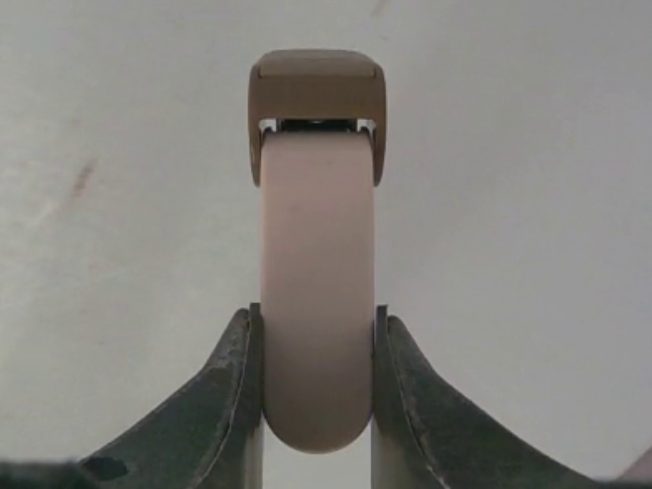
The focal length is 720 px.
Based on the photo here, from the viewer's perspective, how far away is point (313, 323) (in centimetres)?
13.5

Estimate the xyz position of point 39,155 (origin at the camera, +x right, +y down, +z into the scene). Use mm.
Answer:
(-112, -35, 280)

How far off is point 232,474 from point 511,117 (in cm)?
22.9

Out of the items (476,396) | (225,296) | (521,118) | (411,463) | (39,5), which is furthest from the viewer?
(476,396)

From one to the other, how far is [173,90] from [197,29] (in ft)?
0.08

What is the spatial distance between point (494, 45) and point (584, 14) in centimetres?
3.3

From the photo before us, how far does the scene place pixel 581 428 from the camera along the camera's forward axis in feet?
1.24

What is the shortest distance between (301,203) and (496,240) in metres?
0.19

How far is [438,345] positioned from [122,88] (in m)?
0.18

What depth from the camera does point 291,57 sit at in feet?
0.47

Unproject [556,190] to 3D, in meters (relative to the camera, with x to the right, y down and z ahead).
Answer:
(0.096, -0.023, 0.298)

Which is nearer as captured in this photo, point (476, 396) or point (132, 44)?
point (132, 44)

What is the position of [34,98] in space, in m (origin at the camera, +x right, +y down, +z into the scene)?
(-0.109, -0.054, 0.267)

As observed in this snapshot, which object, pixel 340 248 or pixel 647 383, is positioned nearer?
pixel 340 248

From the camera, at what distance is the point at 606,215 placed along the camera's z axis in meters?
0.31

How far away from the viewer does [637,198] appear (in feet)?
0.99

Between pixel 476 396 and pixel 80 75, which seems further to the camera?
pixel 476 396

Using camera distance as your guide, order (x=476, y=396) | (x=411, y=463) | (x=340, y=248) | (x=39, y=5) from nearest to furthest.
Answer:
(x=411, y=463)
(x=340, y=248)
(x=39, y=5)
(x=476, y=396)

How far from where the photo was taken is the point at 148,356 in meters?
0.34

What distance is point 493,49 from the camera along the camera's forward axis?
26.3 cm

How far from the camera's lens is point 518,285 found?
0.33 m

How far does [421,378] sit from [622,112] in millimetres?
218

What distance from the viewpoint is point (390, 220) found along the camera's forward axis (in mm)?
303
